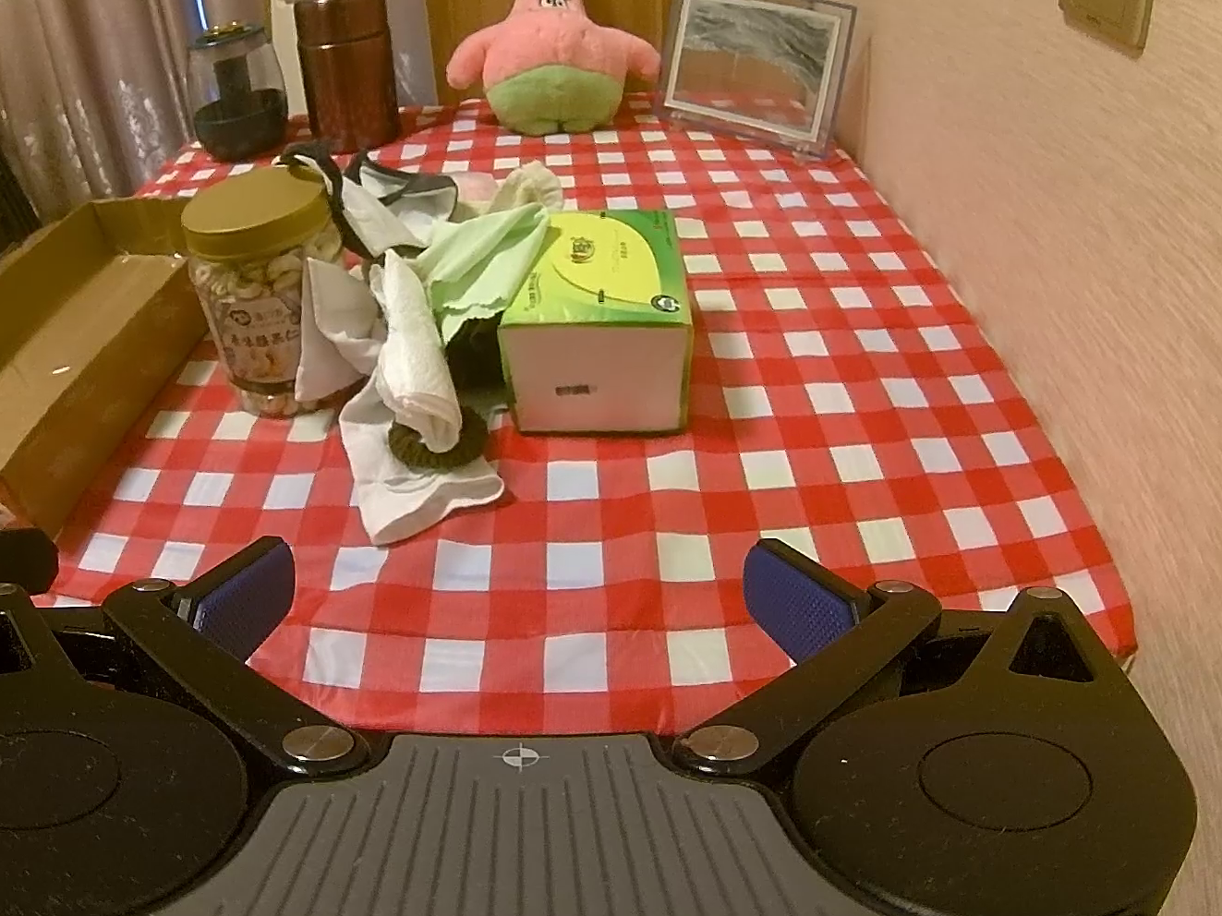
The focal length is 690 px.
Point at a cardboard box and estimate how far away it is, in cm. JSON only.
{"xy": [595, 329], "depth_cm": 34.3}
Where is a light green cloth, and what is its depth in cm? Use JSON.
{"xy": [472, 267], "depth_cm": 39.3}
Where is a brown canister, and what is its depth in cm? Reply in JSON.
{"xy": [344, 37], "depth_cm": 69.3}
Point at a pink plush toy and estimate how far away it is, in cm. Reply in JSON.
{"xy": [554, 70], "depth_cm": 69.4}
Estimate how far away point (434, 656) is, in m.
0.29
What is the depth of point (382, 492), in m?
0.36
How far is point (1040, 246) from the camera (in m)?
0.36
